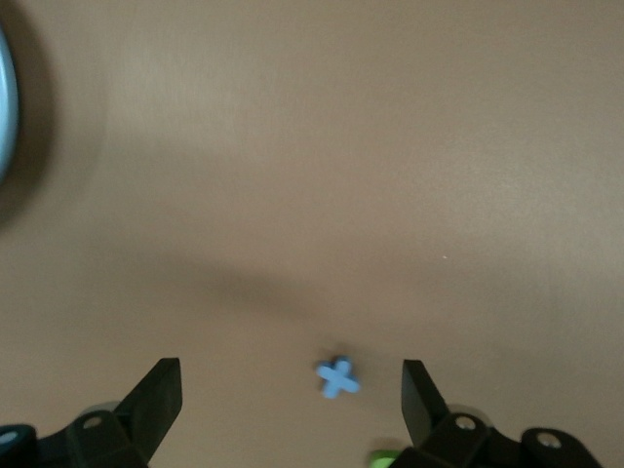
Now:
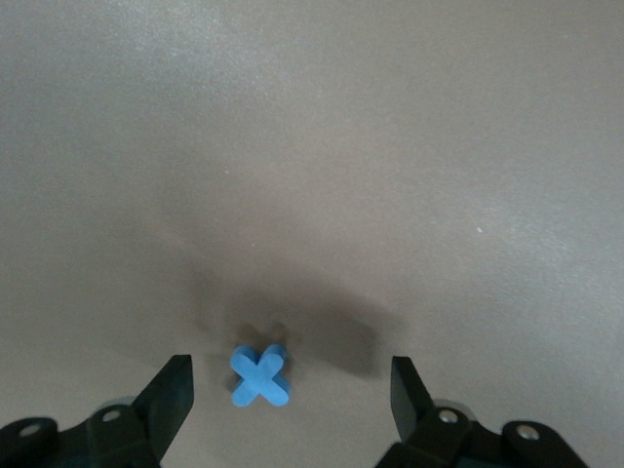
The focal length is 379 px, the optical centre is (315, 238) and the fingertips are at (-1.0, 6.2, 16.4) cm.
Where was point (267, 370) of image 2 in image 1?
[341, 372]
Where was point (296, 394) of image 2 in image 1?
[365, 384]
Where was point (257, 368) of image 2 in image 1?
[335, 371]
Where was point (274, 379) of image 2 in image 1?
[347, 376]
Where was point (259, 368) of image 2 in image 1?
[336, 371]
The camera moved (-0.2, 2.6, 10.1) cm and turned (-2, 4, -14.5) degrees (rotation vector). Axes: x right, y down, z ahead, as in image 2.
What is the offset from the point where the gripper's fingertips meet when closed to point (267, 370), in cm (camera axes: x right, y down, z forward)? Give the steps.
Same point in image 1: (341, 372)
Lens distortion: small, but the shift is too small to rely on once the turn is undone
Depth ≈ 15.3 cm
Right of the camera = (x − centre x) × depth / focal length = (267 − 315) × 15.3 / 379 = -1.9 cm
Down from the camera = (y − centre y) × depth / focal length = (370 − 238) × 15.3 / 379 = 5.3 cm
Offset = (right, down, depth) − fingertips = (-1.9, 5.3, 15.3) − (-1.0, 6.2, 16.4) = (-0.9, -0.9, -1.1) cm
Between the fingers? yes
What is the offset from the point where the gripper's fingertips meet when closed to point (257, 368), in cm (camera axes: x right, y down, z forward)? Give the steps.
Same point in image 1: (335, 371)
Lens distortion: small
Corrected for the turn = (335, 371) rotated by (2, -4, 14.5) degrees = (277, 354)
Disparity in x = 277 − 257 = 20 px
Pixels from centre = 277 − 315 = -38 px
Depth = (focal length × move right − pixels from centre × move ahead) / disparity = (379 × (-0.2) − (-38) × 10.1) / 20 = (-75.8 − (-383.8)) / 20 = 308 / 20 = 15.4 cm
Right of the camera = (x − centre x) × depth / focal length = (257 − 315) × 15.4 / 379 = -2.4 cm
Down from the camera = (y − centre y) × depth / focal length = (368 − 238) × 15.4 / 379 = 5.3 cm
Offset = (right, down, depth) − fingertips = (-2.4, 5.3, 15.4) − (-1.0, 6.2, 16.4) = (-1.4, -0.9, -1.0) cm
Between the fingers? maybe
